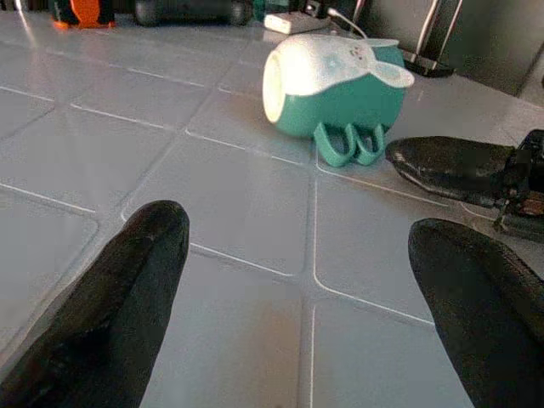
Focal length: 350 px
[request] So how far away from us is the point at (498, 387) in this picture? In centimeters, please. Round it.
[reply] I'd estimate 7 centimeters.
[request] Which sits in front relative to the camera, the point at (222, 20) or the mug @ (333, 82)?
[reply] The mug @ (333, 82), I think.
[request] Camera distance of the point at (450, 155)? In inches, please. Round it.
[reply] 9 inches.
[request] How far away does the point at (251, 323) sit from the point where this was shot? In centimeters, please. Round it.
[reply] The camera is 14 centimeters from the point at (251, 323).
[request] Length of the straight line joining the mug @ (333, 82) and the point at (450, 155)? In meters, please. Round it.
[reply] Looks like 0.09 meters.
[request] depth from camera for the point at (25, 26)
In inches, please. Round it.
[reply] It's roughly 17 inches from the lens.
